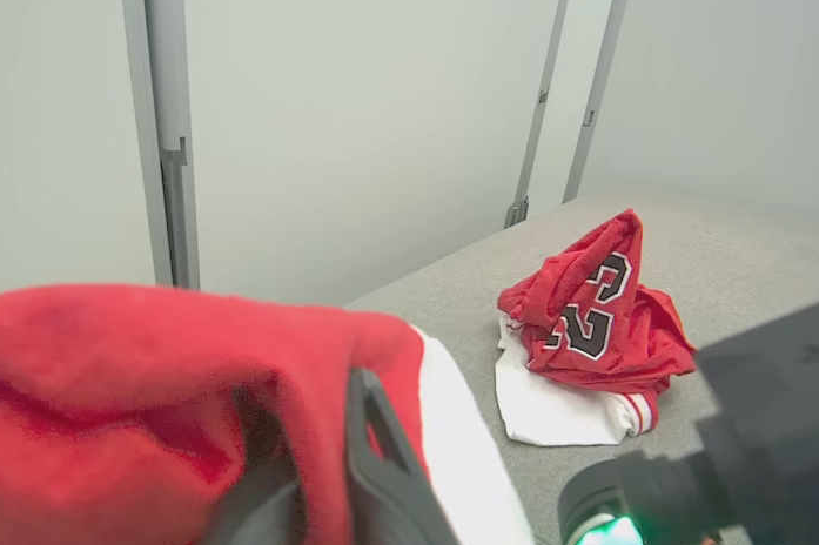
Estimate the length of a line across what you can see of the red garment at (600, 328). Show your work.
Actual size ≈ 13.1 cm
Endpoints: (562, 251), (633, 393)
Size in pixels = √((633 − 562)² + (393 − 251)²) = 159 px
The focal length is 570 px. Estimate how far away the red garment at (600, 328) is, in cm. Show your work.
Distance from the camera = focal length × actual size ÷ size in pixels = 570 × 13.1 ÷ 159 = 47.0 cm
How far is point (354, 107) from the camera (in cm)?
92.1
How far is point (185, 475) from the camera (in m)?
0.08
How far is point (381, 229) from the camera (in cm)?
112.0
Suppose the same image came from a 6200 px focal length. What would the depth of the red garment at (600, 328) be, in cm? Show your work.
Distance from the camera = focal length × actual size ÷ size in pixels = 6200 × 13.1 ÷ 159 = 510.8 cm
